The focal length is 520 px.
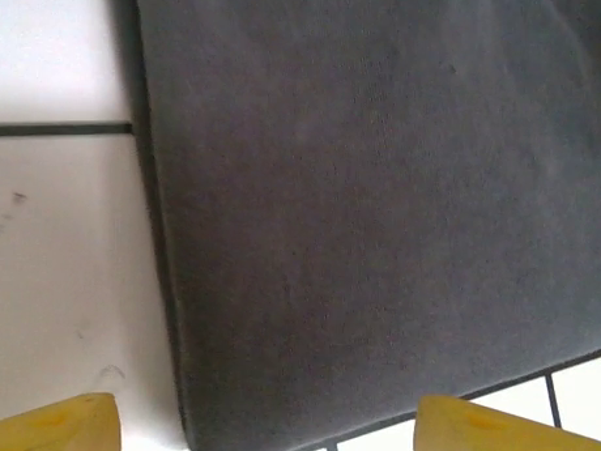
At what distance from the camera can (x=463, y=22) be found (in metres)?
0.22

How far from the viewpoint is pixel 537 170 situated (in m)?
0.22

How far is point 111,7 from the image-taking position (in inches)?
5.80

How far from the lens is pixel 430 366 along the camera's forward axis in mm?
177

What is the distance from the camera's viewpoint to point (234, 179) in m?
0.15

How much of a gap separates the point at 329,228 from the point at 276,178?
0.02 metres

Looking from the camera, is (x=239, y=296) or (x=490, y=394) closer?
(x=239, y=296)

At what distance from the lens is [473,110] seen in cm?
21.0

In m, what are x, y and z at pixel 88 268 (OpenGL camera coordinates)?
(-0.056, -0.011, -0.132)

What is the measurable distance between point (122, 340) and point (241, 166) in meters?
0.06

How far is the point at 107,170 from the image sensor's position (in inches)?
5.47

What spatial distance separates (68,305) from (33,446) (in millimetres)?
65

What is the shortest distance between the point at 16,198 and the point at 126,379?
2.16 inches

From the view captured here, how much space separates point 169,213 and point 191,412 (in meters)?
0.05

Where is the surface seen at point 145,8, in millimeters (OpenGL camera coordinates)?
(-45, 63, -147)

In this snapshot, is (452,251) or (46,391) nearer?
(46,391)

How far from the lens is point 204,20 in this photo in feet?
0.52

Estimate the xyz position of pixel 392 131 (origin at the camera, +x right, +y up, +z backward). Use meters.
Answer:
(0.033, 0.034, -0.189)

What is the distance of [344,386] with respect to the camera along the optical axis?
160 millimetres

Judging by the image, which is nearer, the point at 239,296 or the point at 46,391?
the point at 46,391

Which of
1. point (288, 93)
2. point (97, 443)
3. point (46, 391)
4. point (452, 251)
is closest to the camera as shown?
point (97, 443)

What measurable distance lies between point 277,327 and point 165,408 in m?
0.04

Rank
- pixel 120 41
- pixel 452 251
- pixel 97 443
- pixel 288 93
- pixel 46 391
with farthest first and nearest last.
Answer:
pixel 452 251, pixel 288 93, pixel 120 41, pixel 46 391, pixel 97 443
